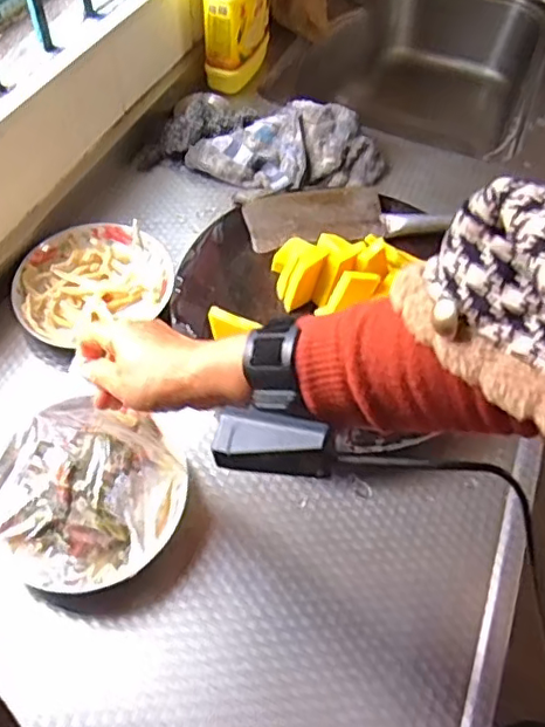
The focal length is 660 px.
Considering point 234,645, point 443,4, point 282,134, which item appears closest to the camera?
point 234,645

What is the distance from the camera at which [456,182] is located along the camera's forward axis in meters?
0.85

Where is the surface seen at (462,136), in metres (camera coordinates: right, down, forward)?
(0.356, -0.428, 1.193)

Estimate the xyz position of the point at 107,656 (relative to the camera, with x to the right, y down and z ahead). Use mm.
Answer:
(-128, 219, 544)

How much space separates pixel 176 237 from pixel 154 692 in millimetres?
465

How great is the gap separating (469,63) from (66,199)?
89.7 centimetres

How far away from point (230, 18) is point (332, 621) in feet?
2.36

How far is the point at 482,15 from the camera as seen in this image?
1.18 metres

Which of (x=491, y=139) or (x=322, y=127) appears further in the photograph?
(x=491, y=139)

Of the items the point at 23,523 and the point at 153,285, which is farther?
the point at 153,285

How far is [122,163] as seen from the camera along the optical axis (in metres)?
0.84

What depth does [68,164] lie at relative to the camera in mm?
749

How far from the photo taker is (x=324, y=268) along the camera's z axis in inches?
25.55

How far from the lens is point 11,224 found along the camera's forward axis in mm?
696

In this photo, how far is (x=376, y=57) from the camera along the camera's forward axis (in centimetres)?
119.7

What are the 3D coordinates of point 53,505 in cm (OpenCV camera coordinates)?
(-18.2, 11.2, 56.1)

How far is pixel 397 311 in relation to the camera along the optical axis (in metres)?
0.36

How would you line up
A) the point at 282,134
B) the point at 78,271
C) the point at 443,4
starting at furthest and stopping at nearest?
1. the point at 443,4
2. the point at 282,134
3. the point at 78,271

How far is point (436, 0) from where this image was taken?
3.884 feet

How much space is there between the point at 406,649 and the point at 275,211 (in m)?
0.45

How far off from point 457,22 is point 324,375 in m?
1.10

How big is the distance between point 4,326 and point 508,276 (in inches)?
22.29

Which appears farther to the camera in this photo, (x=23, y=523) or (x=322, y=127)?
(x=322, y=127)
